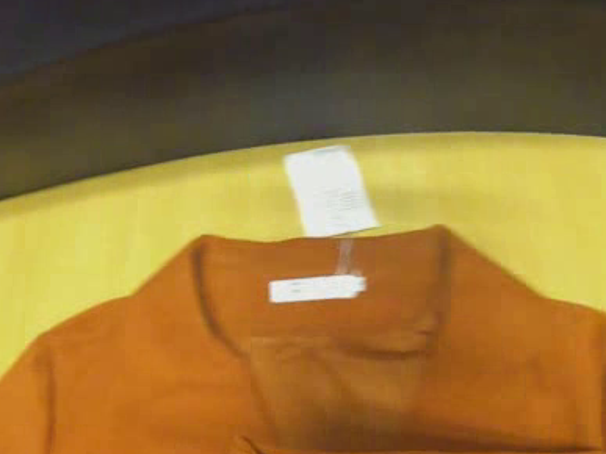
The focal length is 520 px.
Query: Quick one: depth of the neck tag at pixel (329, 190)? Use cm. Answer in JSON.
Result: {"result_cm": 38.6}
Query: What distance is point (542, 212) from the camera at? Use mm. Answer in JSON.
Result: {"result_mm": 363}
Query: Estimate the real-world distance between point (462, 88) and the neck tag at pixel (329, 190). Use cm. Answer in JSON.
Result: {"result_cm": 13.7}
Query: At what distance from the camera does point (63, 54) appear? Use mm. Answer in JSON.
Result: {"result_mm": 249}
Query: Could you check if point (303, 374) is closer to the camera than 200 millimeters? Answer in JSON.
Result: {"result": false}
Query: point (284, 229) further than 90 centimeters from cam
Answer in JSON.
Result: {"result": false}
